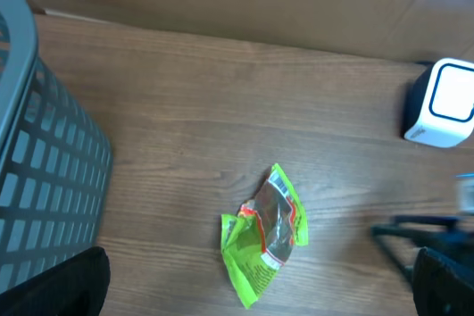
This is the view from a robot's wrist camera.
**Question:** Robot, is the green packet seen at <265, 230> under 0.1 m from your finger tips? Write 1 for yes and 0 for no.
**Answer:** 0

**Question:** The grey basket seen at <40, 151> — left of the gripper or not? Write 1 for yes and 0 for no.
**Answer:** 1

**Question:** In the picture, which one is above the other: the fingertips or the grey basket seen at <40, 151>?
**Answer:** The grey basket seen at <40, 151>.

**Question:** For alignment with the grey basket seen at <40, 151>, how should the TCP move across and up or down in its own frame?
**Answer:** Left by 0.21 m, down by 0.04 m.

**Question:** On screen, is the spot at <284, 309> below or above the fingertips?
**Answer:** Below.

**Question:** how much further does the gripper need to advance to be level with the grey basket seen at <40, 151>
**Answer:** 0.18 m.

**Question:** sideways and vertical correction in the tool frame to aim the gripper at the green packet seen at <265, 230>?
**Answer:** Right by 0.01 m, down by 0.19 m.

